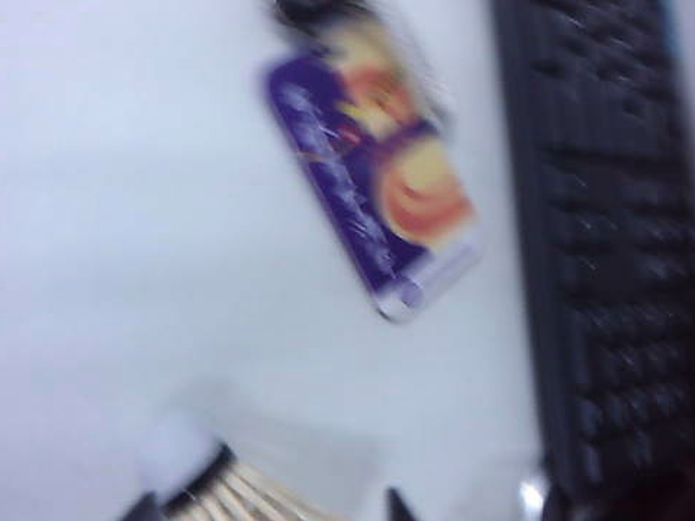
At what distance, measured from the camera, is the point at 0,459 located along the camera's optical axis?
189mm

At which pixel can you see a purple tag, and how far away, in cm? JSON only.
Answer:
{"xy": [367, 193], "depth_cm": 26.3}

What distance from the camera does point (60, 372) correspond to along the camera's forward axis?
0.199m

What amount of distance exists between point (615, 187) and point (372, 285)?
140 mm

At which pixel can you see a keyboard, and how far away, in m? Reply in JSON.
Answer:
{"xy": [608, 187], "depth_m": 0.315}

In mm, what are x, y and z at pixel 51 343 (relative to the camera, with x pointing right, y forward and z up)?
(-89, 199, -25)

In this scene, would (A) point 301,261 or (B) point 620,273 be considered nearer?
(A) point 301,261

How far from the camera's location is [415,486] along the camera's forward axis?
0.882ft

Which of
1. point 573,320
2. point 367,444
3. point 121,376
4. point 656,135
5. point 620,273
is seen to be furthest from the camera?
point 656,135

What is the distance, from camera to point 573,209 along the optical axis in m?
0.299

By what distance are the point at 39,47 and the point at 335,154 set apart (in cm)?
10.8

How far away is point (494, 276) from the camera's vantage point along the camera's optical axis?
0.305 meters

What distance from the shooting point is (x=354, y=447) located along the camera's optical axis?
0.255 metres

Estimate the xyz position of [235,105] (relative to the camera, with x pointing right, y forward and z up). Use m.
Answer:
(-0.041, 0.240, 0.057)

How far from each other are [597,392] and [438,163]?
0.122 metres

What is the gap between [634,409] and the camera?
306 millimetres

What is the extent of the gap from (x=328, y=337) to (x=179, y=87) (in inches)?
4.18

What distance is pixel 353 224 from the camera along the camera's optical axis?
25.9cm

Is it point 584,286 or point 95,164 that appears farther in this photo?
point 584,286
